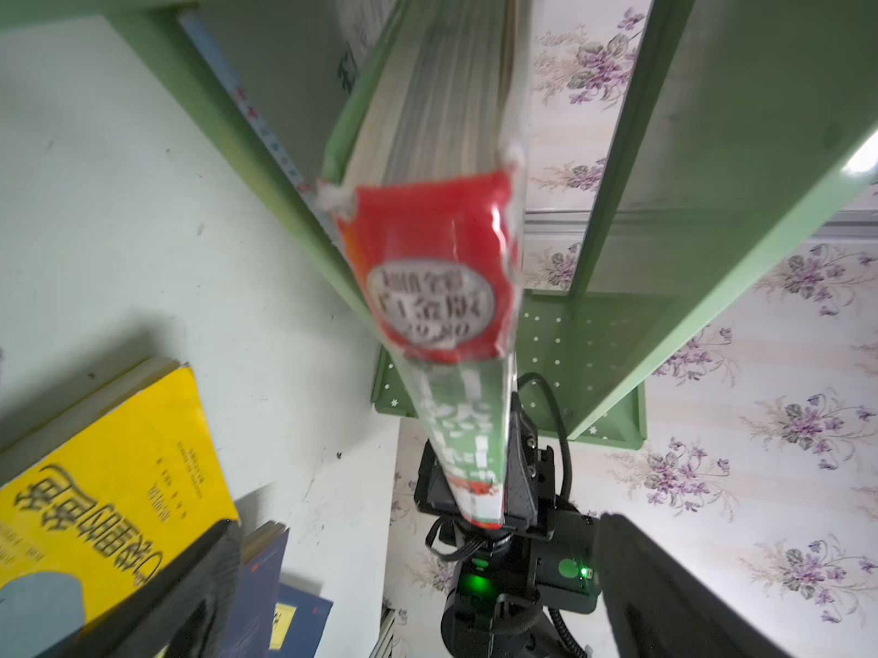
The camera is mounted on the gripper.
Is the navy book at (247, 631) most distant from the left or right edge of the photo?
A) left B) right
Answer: B
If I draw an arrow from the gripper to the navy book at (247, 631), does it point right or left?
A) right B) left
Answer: B
